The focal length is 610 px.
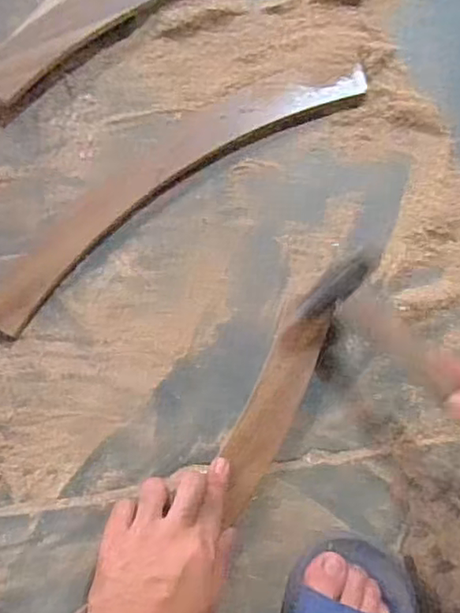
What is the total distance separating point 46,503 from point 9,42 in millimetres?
455

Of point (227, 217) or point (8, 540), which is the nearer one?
point (8, 540)

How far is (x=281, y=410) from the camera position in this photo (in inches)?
21.77

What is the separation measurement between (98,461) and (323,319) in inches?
9.58

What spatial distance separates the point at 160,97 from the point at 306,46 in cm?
15.5

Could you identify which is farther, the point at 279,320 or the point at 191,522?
the point at 279,320

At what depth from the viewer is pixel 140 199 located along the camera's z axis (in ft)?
1.954

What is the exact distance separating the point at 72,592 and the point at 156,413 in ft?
0.567

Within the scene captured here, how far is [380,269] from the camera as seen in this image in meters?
0.593

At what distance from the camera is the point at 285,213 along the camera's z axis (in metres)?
0.601

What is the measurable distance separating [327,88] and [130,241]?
247 mm

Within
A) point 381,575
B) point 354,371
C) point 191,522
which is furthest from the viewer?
point 354,371

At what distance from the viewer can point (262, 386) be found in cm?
55.4

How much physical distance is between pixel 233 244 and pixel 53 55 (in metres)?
0.268

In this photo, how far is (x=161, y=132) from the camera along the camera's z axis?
2.013ft

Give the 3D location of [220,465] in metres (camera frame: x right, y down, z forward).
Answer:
(-0.009, 0.140, 0.527)

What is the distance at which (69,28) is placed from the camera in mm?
626

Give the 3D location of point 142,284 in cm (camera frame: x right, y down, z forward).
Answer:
(-8.4, -2.1, 57.6)

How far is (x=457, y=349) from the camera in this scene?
0.579 meters

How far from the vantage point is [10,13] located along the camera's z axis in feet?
2.066

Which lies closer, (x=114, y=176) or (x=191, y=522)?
(x=191, y=522)

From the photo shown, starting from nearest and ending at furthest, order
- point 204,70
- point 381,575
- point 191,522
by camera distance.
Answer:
point 191,522 → point 381,575 → point 204,70

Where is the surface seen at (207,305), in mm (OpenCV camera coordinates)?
(-21, 0, 576)
